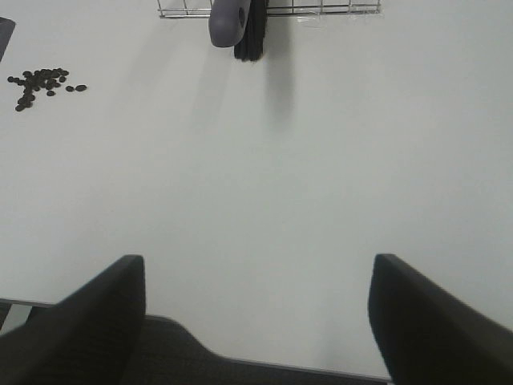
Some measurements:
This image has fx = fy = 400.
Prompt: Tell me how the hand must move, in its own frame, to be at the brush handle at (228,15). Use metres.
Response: 0.018 meters to the left, 0.079 meters up, 0.261 meters forward

